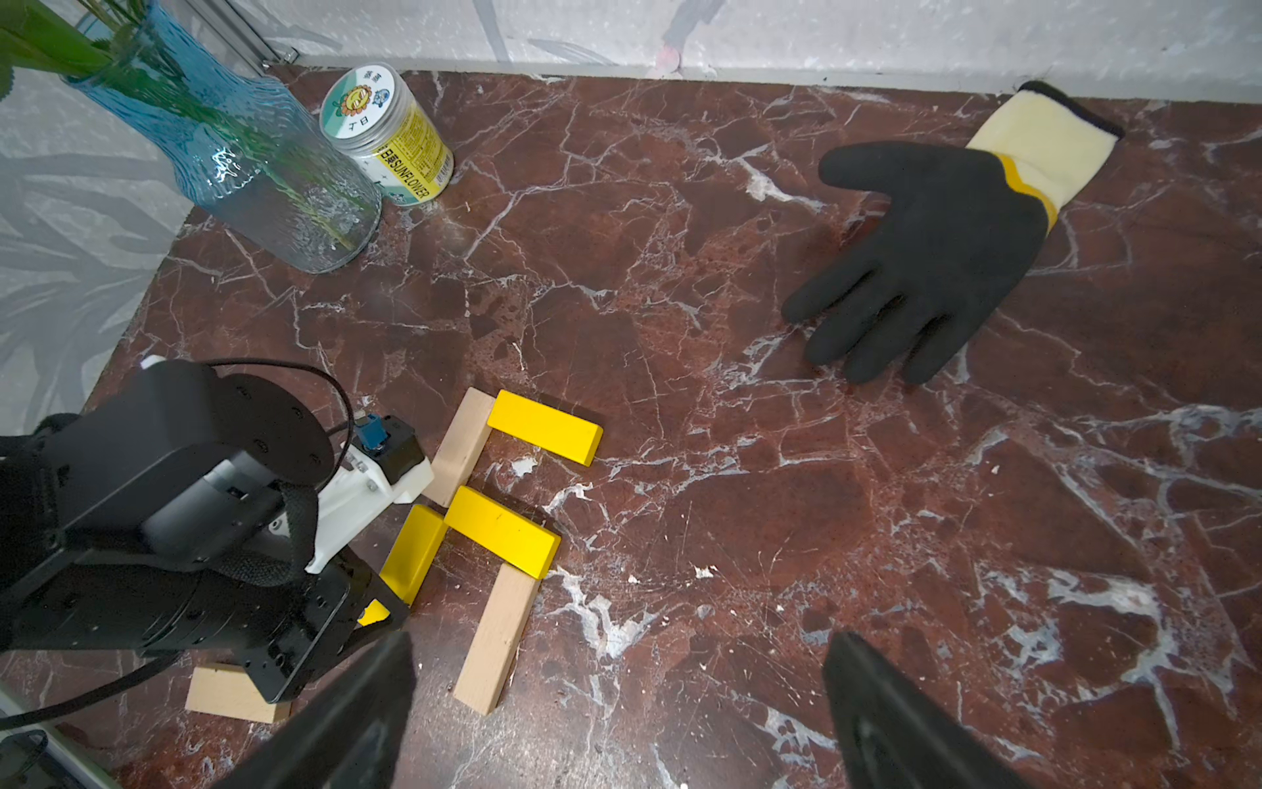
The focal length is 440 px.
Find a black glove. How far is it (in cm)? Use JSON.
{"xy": [917, 286], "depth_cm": 30.2}
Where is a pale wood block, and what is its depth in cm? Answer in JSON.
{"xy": [514, 590], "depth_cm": 32.2}
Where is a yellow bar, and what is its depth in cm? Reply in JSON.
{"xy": [523, 417], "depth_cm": 35.7}
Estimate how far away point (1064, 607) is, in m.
0.26
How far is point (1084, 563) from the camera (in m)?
0.26
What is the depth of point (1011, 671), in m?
0.26
